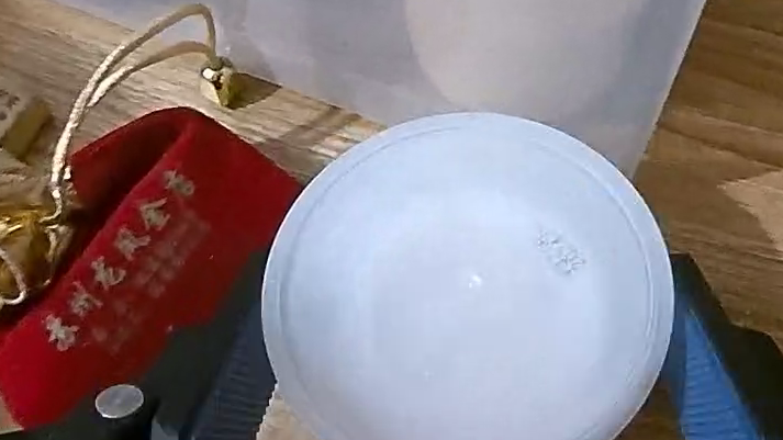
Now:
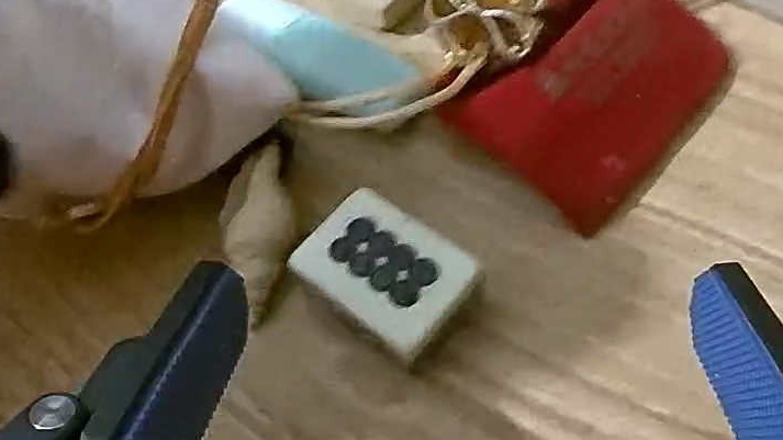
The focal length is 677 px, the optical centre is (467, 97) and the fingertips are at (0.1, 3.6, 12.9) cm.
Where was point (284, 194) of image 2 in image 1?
out of view
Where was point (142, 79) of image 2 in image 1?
out of view
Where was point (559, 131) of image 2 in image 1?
[66, 391]
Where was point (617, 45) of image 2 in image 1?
[144, 260]
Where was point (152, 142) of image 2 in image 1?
out of view
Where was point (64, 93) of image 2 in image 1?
out of view
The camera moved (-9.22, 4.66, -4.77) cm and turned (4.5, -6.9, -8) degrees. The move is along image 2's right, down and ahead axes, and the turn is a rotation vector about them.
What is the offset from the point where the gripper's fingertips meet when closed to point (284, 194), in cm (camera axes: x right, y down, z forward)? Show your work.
In image 1: out of view, so can't triangulate
Depth ≈ 15.1 cm
Right of the camera = (x - centre x) × depth / focal length = (284 - 467) × 15.1 / 677 = -4.1 cm
Down from the camera = (y - centre y) × depth / focal length = (194 - 97) × 15.1 / 677 = 2.2 cm
Offset = (right, down, depth) - fingertips = (-4.1, 2.2, 15.1) - (0.1, 3.6, 12.9) = (-4.2, -1.4, 2.2) cm
Between the fingers? no
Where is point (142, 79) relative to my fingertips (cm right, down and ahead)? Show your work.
In image 1: out of view, so can't triangulate
Depth ≈ 13.2 cm
Right of the camera ≈ -6.9 cm
Down from the camera ≈ -0.4 cm
Offset = (right, down, depth) - fingertips = (-6.9, -0.4, 13.2) - (0.1, 3.6, 12.9) = (-7.0, -4.0, 0.3) cm
Between the fingers? no
